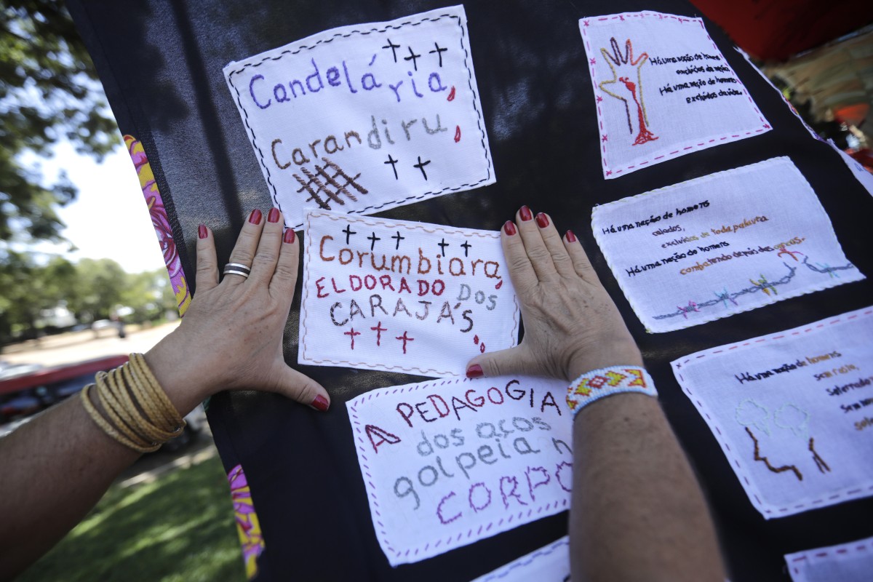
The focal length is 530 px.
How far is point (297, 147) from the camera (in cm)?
49.3
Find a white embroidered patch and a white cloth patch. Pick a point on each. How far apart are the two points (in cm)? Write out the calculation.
White embroidered patch: pixel (365, 116), depth ≈ 50.4 cm
White cloth patch: pixel (719, 246), depth ≈ 51.4 cm
Gap in the image plane ≈ 36.6 cm
Depth gap = 51.4 - 50.4 = 1.0 cm
Straight-line distance = sqrt(gap in the image plane^2 + depth gap^2) = sqrt(36.6^2 + 1.0^2) = 36.6 cm
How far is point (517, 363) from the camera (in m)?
0.49
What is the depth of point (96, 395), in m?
0.41
